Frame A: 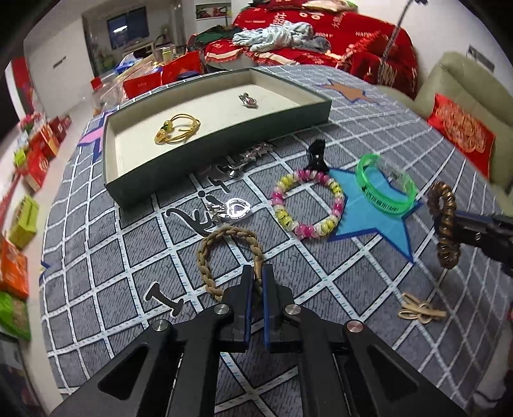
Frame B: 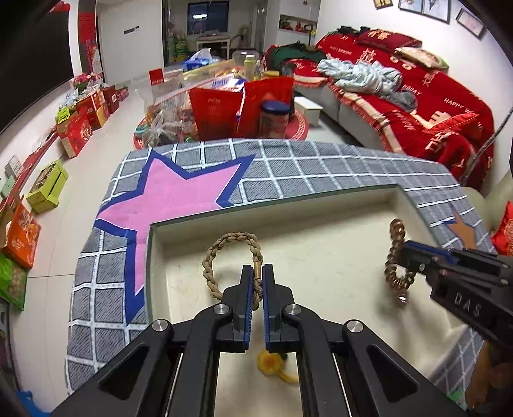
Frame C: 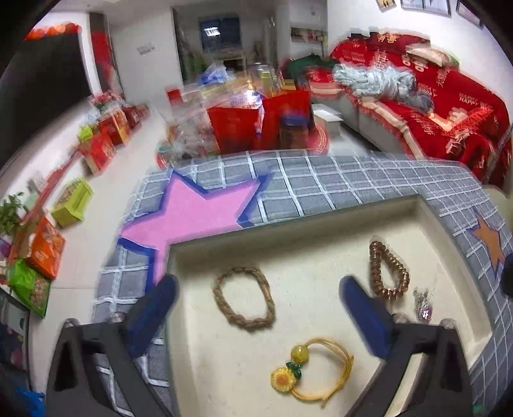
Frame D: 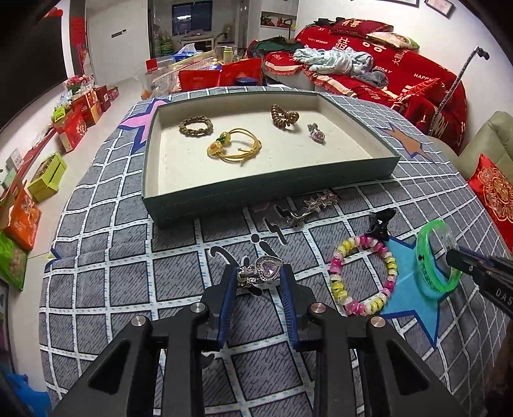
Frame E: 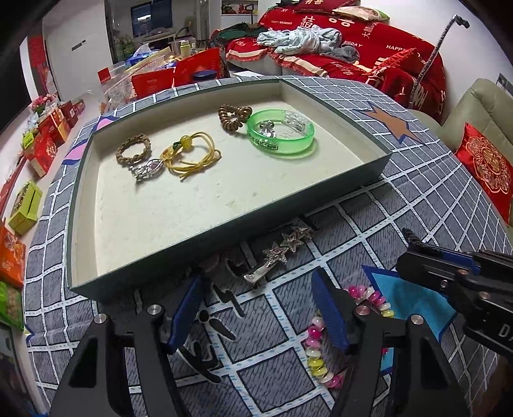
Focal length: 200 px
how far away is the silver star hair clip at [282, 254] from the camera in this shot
Depth: 0.127 m.
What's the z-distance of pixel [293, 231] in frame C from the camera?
It's about 0.175 m away.
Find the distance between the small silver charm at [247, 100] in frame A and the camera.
About 0.255 m.
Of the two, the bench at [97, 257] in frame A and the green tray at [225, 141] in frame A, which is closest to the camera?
The bench sits closer.
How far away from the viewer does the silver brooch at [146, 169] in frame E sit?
Close to 0.167 m.
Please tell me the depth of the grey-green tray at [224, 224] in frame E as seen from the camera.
The depth is 0.107 m.
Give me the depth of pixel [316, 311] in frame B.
About 0.145 m.
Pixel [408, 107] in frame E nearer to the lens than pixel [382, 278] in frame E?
no
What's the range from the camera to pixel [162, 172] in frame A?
I'd estimate 0.163 m.
